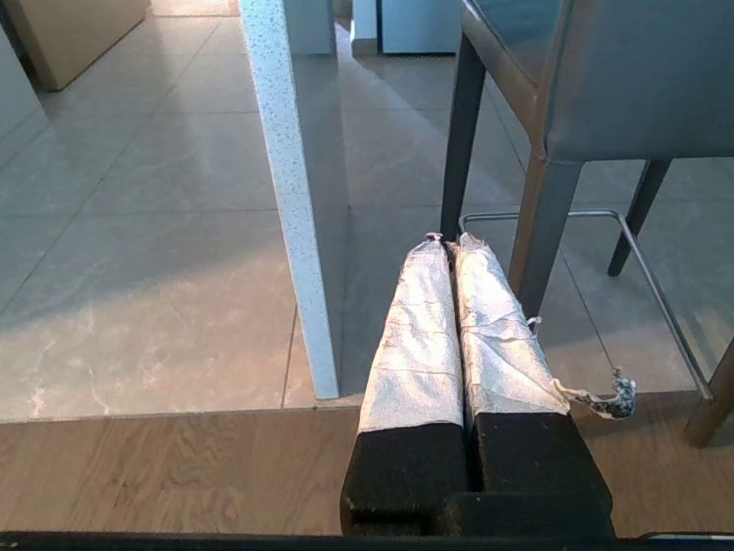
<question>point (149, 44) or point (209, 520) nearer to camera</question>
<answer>Point (209, 520)</answer>
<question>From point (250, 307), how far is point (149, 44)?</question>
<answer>190.2cm</answer>
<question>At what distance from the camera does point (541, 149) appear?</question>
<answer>44.2cm</answer>
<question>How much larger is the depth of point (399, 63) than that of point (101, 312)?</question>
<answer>106.5cm</answer>
